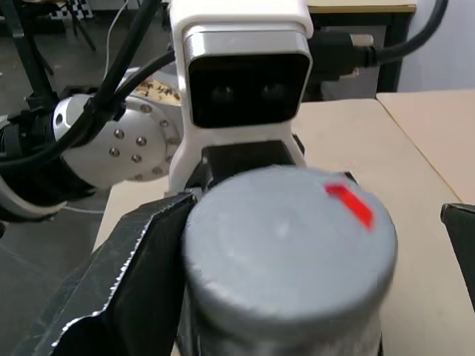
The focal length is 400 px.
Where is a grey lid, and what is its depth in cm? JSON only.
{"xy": [288, 247], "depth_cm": 8.1}
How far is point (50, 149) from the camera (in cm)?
19.2
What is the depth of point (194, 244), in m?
0.082
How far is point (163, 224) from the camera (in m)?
0.075
